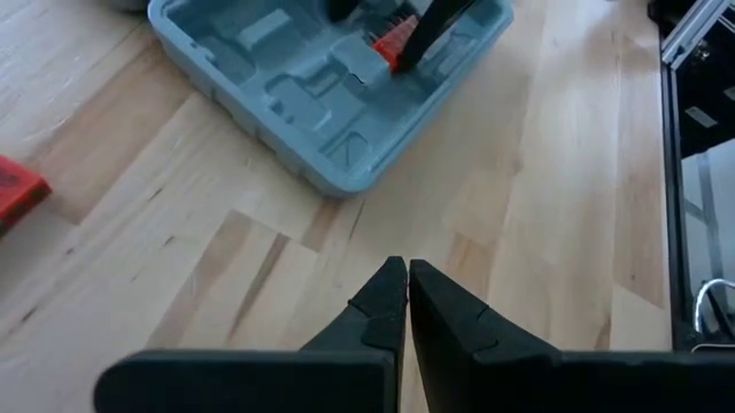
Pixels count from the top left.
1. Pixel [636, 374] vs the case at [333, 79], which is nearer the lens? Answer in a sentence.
Comparing how far pixel [636, 374] and the case at [333, 79] are from the camera, the nearer is pixel [636, 374].
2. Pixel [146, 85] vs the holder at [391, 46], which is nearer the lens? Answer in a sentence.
Comparing how far pixel [146, 85] and the holder at [391, 46] are from the camera, the nearer is pixel [146, 85].
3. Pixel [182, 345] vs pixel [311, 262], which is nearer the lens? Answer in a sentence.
Comparing how far pixel [182, 345] and pixel [311, 262] are from the camera, the nearer is pixel [182, 345].
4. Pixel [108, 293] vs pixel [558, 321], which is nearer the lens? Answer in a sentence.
Comparing how far pixel [108, 293] and pixel [558, 321] are from the camera, the nearer is pixel [108, 293].
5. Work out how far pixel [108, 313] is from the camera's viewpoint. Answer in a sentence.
Pixel [108, 313] lies at roughly 132 millimetres from the camera.
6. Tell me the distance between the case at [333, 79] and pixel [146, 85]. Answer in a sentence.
The Euclidean distance from the case at [333, 79] to pixel [146, 85] measures 90 millimetres.
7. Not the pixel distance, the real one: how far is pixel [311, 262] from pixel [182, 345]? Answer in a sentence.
The distance from pixel [311, 262] to pixel [182, 345] is 59 millimetres.
